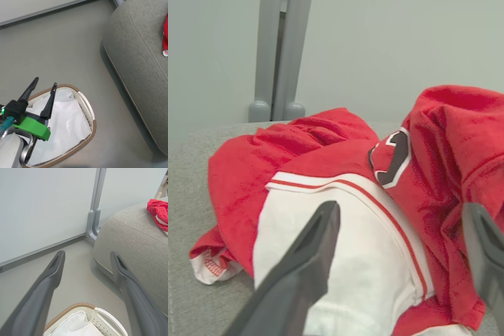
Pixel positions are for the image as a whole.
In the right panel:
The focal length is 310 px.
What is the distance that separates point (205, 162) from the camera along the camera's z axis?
12.46 inches

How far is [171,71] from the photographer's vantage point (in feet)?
1.873

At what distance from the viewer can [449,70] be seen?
730mm

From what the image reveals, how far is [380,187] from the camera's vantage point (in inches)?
7.83

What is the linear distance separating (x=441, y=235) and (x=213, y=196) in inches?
6.14

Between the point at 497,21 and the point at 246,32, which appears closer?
the point at 246,32

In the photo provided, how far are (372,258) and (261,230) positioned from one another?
0.256 feet

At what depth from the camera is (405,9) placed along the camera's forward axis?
0.609m

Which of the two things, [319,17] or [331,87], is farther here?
[331,87]

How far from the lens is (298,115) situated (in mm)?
685

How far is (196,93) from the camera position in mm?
607

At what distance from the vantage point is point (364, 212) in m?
0.187

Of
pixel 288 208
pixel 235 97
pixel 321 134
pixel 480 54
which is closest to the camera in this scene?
pixel 288 208

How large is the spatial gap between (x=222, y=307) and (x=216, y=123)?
50.0 centimetres

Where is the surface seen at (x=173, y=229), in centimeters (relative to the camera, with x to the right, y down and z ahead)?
(-12.7, 5.0, 26.6)

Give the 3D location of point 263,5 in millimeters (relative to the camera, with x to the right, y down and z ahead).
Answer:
(-116, -267, 546)

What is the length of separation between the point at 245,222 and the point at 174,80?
45.7 centimetres
